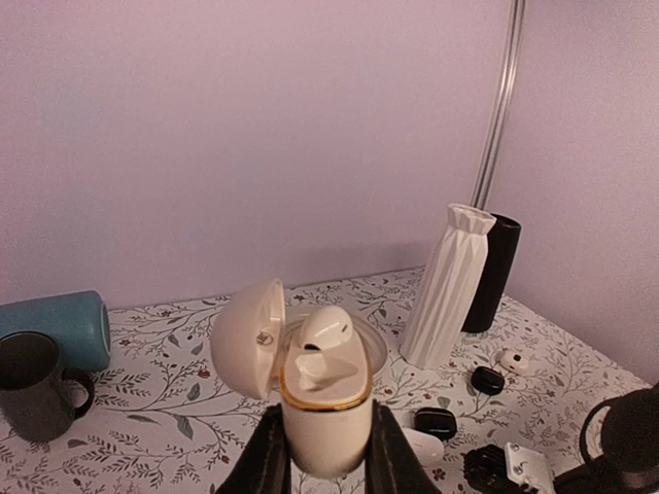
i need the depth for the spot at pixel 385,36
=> Approximately 0.560 m
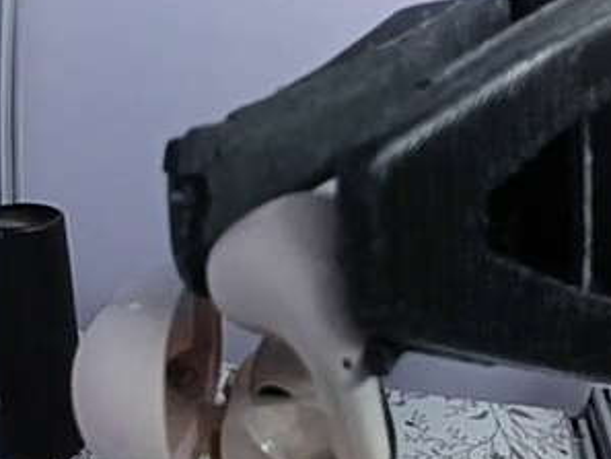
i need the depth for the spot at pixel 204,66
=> Approximately 0.748 m
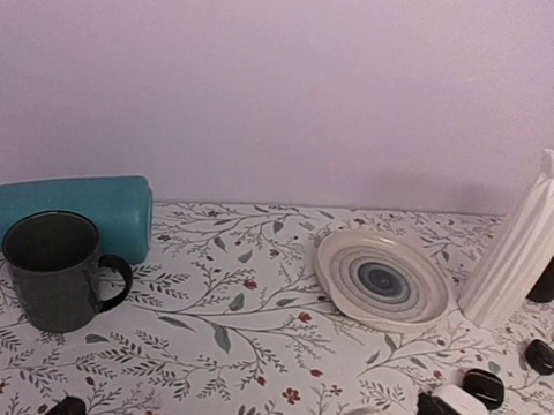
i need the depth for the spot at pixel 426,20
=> Approximately 0.515 m
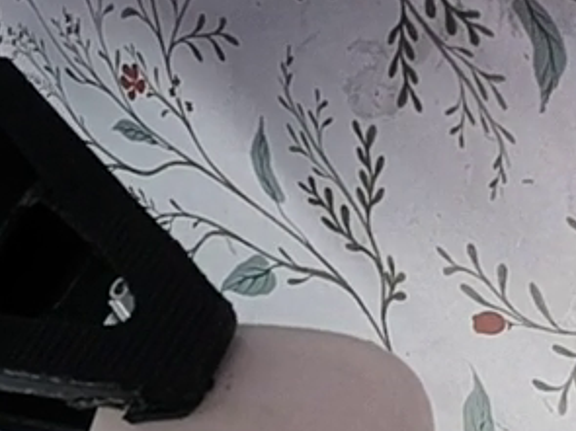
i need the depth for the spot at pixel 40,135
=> Approximately 0.114 m
